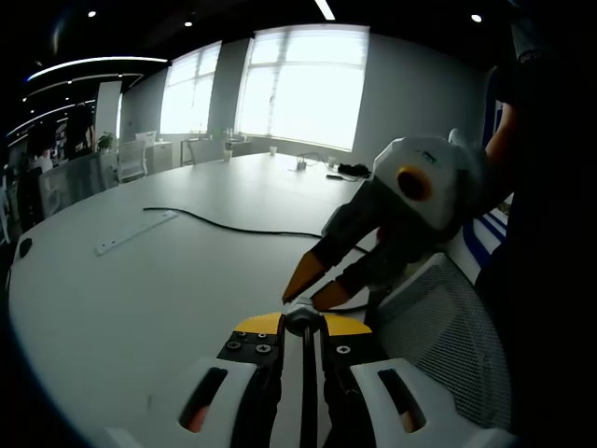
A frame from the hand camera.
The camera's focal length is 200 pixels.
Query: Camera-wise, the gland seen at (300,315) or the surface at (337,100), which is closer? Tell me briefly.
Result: The gland seen at (300,315), I think.
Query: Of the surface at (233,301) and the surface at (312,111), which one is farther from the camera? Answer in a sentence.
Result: The surface at (312,111) is farther.
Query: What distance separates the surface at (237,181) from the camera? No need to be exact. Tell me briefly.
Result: Estimated at 94 centimetres.
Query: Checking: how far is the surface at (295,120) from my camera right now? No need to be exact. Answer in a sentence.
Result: Its depth is about 252 centimetres.
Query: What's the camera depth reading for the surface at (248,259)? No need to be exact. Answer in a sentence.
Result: I'd estimate 42 centimetres.
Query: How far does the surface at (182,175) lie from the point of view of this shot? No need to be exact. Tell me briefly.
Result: 95 centimetres from the camera.
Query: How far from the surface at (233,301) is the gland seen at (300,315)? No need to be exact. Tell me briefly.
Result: 24 centimetres
